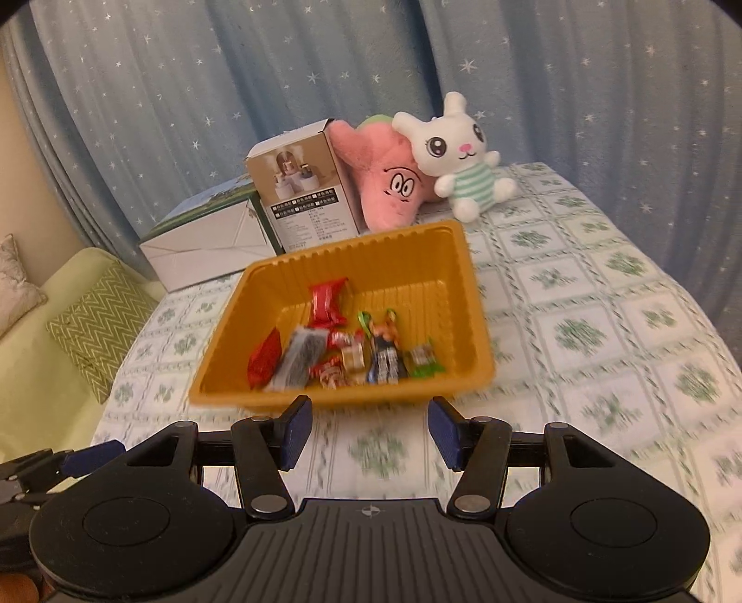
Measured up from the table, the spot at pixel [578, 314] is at 0 cm.
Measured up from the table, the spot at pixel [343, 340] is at 2 cm.
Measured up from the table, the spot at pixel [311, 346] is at 2 cm.
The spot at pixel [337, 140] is 15 cm above the table.
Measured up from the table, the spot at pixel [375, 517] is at 20 cm.
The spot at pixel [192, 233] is 10 cm above the table.
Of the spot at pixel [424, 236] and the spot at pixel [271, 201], the spot at pixel [424, 236] is lower.
